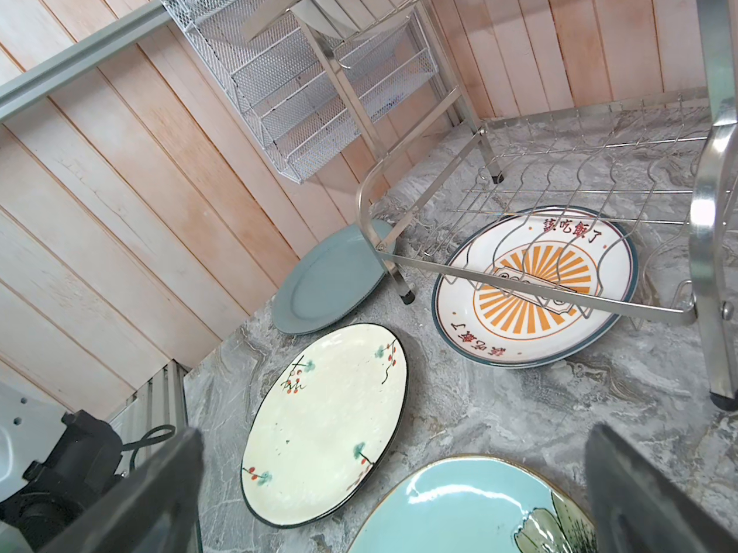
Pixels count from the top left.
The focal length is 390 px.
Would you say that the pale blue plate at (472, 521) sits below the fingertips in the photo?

Yes.

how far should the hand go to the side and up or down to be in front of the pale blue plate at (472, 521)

0.052 m right / 0.207 m down.

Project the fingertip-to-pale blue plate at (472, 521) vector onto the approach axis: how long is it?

Around 0.097 m.

